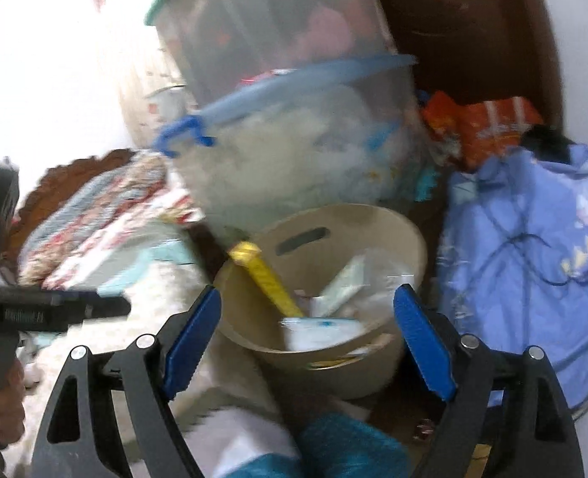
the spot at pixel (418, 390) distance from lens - 29.5 centimetres
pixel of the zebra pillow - No zebra pillow in this image
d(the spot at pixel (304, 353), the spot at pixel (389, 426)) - 22.0 centimetres
